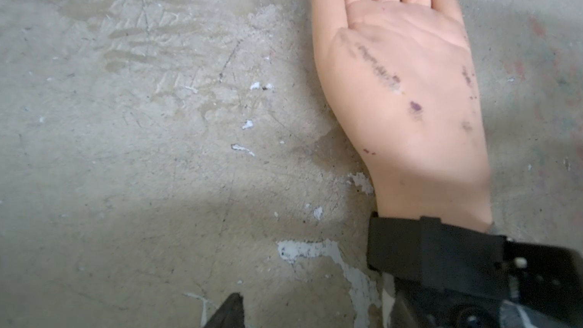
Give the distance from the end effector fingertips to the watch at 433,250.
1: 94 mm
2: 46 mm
2
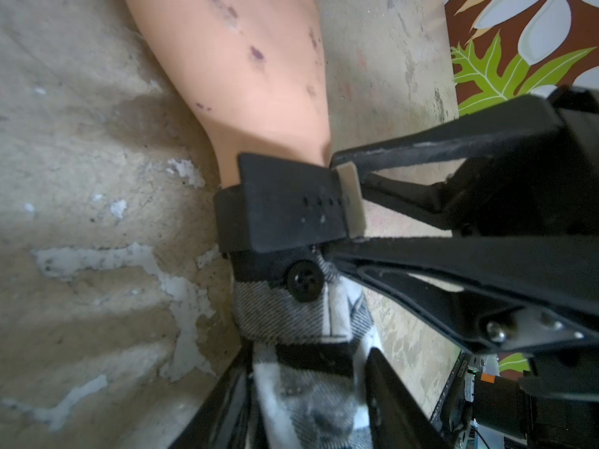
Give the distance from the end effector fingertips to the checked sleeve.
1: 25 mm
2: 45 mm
1
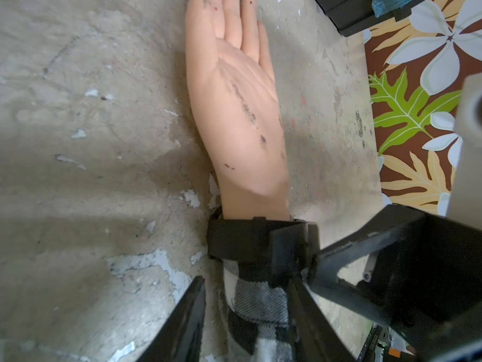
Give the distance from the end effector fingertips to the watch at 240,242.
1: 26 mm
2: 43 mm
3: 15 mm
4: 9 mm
1
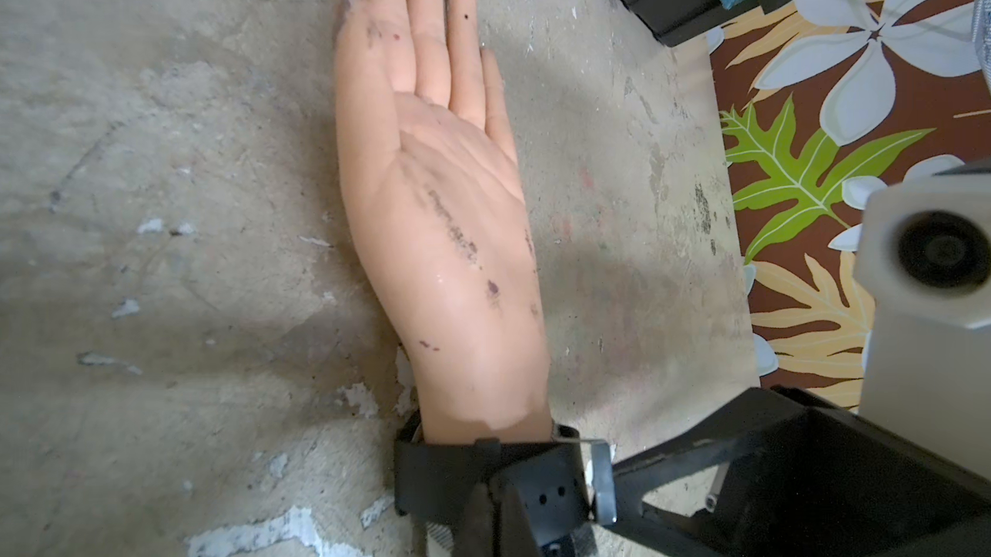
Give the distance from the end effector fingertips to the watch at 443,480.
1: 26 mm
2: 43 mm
1
